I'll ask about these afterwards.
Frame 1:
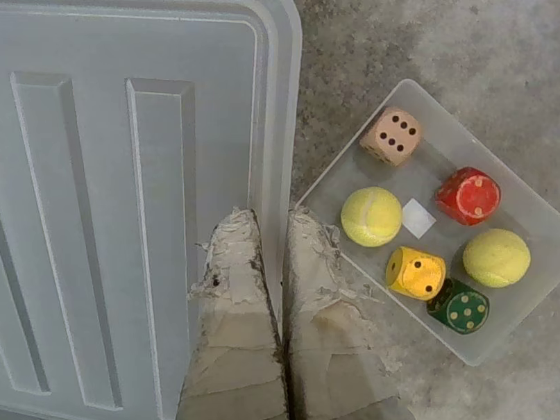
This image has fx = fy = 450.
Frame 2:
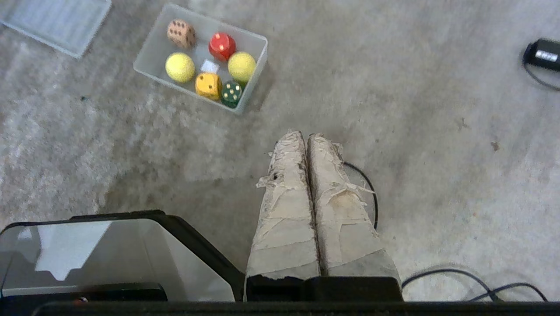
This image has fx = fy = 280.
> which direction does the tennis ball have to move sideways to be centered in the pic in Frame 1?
left
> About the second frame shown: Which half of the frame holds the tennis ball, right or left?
left
